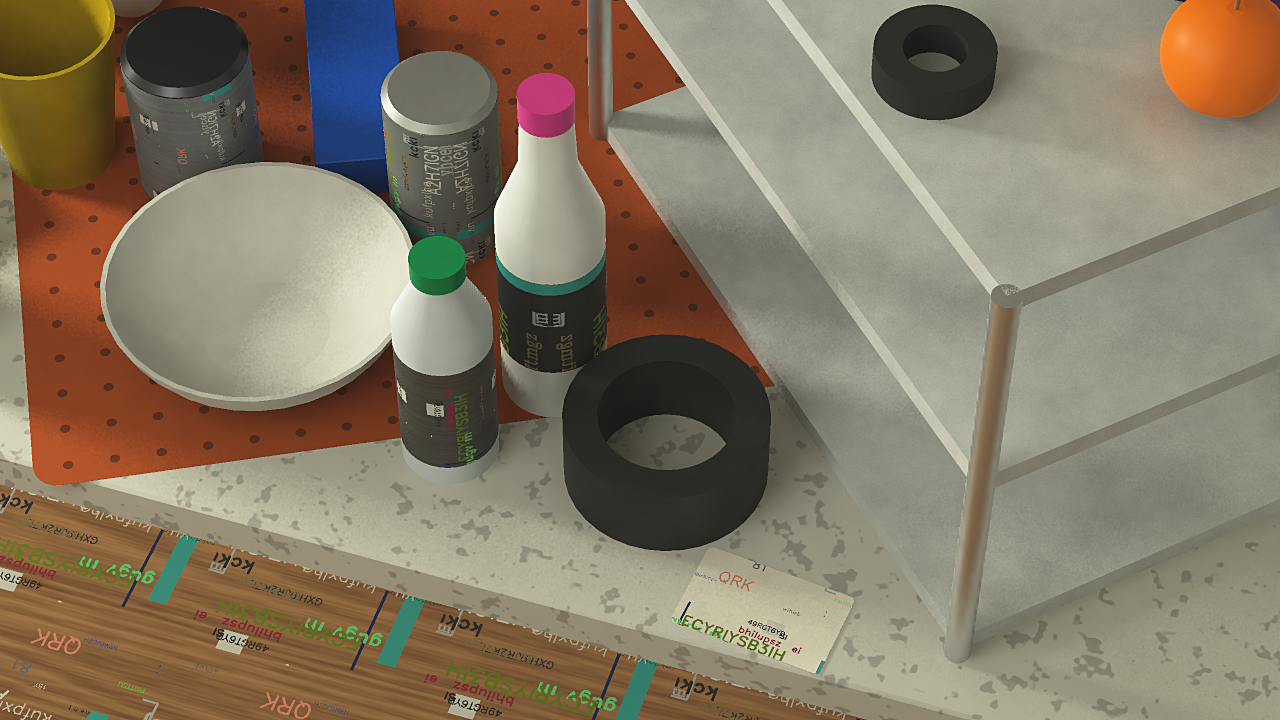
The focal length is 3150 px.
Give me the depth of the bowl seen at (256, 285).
184 centimeters
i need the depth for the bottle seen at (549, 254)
167 centimeters
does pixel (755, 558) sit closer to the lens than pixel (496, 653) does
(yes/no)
Yes
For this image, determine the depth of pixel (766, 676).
168 centimeters
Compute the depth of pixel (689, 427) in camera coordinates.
178 centimeters
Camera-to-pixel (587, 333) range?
173 centimeters
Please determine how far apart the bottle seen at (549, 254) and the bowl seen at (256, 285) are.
24 centimeters
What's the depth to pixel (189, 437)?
177 centimeters
